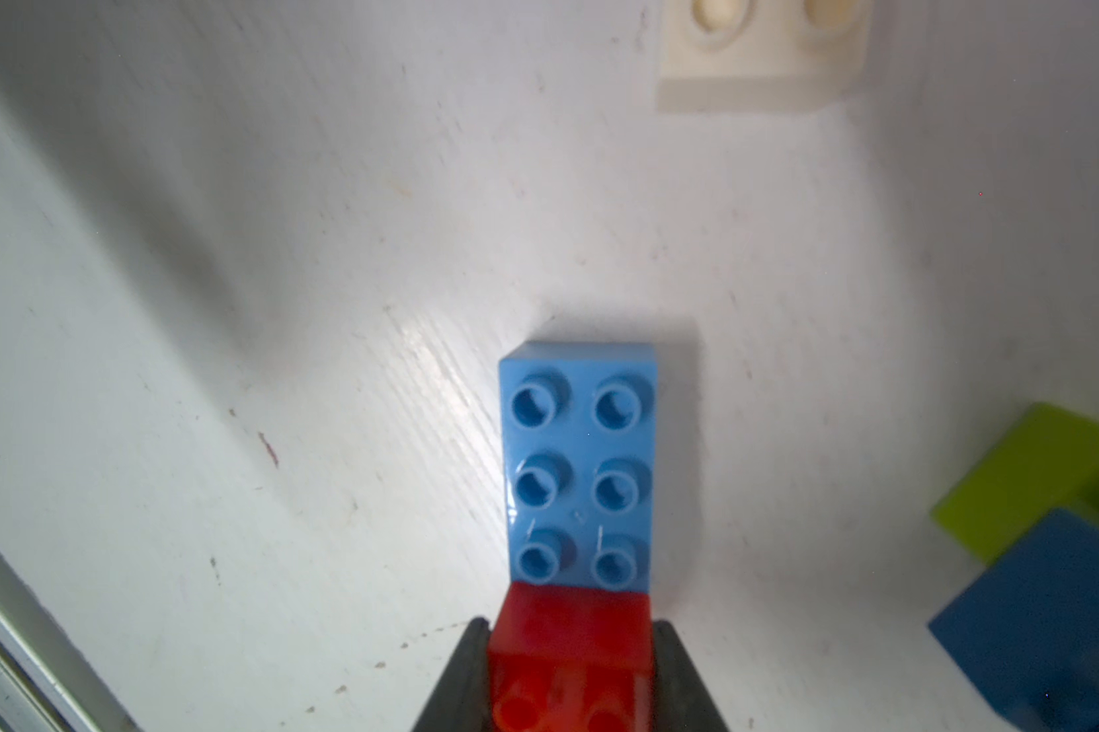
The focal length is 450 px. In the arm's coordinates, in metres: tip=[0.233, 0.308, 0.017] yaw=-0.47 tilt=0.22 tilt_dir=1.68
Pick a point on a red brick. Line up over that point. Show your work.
Red brick: at (569, 658)
Going straight down, the gripper lands at: (565, 648)
Gap right in the image ~ 0.003 m
Gap up in the image ~ 0.013 m (measured in the arm's xy plane; from this camera angle, the point appears below the landing spot)
Image right, in the arm's axes = (cos(yaw), sin(yaw)) = (cos(-0.47), sin(-0.47)) = (0.892, -0.453)
Image up, in the arm's axes = (-sin(yaw), cos(yaw)) = (0.453, 0.892)
Move = gap right * image right + gap up * image up = 0.003 * (0.892, -0.453) + 0.013 * (0.453, 0.892) = (0.009, 0.010) m
New position = tip + move = (0.233, 0.308) + (0.009, 0.010) = (0.242, 0.318) m
Distance to move = sqrt(0.009**2 + 0.010**2) = 0.013 m
Already lined up (within 0.02 m)? 0.013 < 0.02, so yes
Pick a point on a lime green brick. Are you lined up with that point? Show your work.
Lime green brick: at (1055, 475)
Going straight down, the gripper lands at: (565, 648)
Gap right in the image ~ 0.086 m
Gap up in the image ~ 0.041 m
Image right, in the arm's axes = (cos(yaw), sin(yaw)) = (cos(-0.47), sin(-0.47)) = (0.892, -0.453)
Image up, in the arm's axes = (-sin(yaw), cos(yaw)) = (0.453, 0.892)
Move = gap right * image right + gap up * image up = 0.086 * (0.892, -0.453) + 0.041 * (0.453, 0.892) = (0.095, -0.002) m
New position = tip + move = (0.233, 0.308) + (0.095, -0.002) = (0.328, 0.306) m
Distance to move = sqrt(0.095**2 + (-0.002)**2) = 0.095 m
Lined up (within 0.02 m)? 0.095 >= 0.02, so no
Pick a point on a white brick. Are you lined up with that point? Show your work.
White brick: at (759, 61)
Going straight down, the gripper lands at: (565, 648)
Gap right in the image ~ 0.030 m
Gap up in the image ~ 0.104 m
Image right, in the arm's axes = (cos(yaw), sin(yaw)) = (cos(-0.47), sin(-0.47)) = (0.892, -0.453)
Image up, in the arm's axes = (-sin(yaw), cos(yaw)) = (0.453, 0.892)
Move = gap right * image right + gap up * image up = 0.030 * (0.892, -0.453) + 0.104 * (0.453, 0.892) = (0.074, 0.079) m
New position = tip + move = (0.233, 0.308) + (0.074, 0.079) = (0.307, 0.387) m
Distance to move = sqrt(0.074**2 + 0.079**2) = 0.108 m
Lined up (within 0.02 m)? 0.108 >= 0.02, so no
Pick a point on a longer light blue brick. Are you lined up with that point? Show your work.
Longer light blue brick: at (581, 466)
Going straight down, the gripper lands at: (565, 648)
Gap right in the image ~ 0.003 m
Gap up in the image ~ 0.040 m
Image right, in the arm's axes = (cos(yaw), sin(yaw)) = (cos(-0.47), sin(-0.47)) = (0.892, -0.453)
Image up, in the arm's axes = (-sin(yaw), cos(yaw)) = (0.453, 0.892)
Move = gap right * image right + gap up * image up = 0.003 * (0.892, -0.453) + 0.040 * (0.453, 0.892) = (0.021, 0.034) m
New position = tip + move = (0.233, 0.308) + (0.021, 0.034) = (0.254, 0.342) m
Distance to move = sqrt(0.021**2 + 0.034**2) = 0.040 m
Lined up (within 0.02 m)? 0.040 >= 0.02, so no
